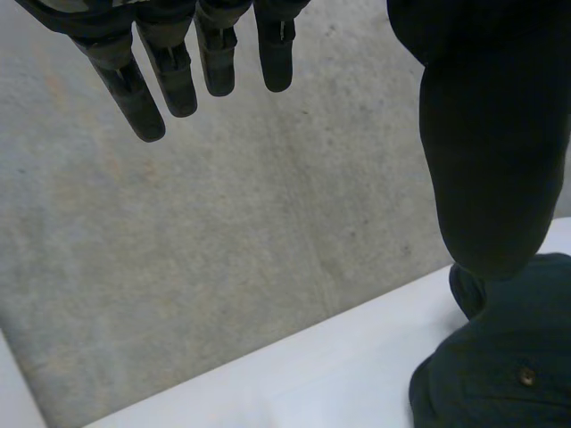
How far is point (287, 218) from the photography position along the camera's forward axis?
0.712 m

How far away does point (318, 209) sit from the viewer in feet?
2.388

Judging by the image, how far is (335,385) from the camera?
55.2 centimetres

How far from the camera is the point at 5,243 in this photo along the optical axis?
0.591 metres

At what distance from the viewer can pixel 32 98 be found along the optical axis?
588mm

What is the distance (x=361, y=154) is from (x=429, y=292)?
320 mm

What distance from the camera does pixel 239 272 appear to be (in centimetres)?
69.4

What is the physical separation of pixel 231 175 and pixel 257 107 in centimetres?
14.2

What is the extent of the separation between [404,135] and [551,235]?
1.329 ft

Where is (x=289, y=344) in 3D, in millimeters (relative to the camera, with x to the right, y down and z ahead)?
(6, 253, 692)

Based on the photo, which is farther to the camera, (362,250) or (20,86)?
(362,250)

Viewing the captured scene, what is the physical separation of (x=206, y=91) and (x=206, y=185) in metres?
0.178

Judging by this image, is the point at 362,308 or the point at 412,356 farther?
the point at 362,308

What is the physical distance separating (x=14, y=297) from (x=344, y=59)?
76.2 cm

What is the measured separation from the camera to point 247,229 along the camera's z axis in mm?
693

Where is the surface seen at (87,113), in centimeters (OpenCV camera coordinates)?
(-34.8, -18.2, 61.0)

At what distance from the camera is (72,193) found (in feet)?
2.008

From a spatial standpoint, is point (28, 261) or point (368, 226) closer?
point (28, 261)

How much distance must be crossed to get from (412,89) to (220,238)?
52.3 cm

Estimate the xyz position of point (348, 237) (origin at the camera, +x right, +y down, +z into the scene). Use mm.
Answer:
(132, 44, 748)

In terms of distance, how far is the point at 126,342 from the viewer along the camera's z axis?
0.649 meters
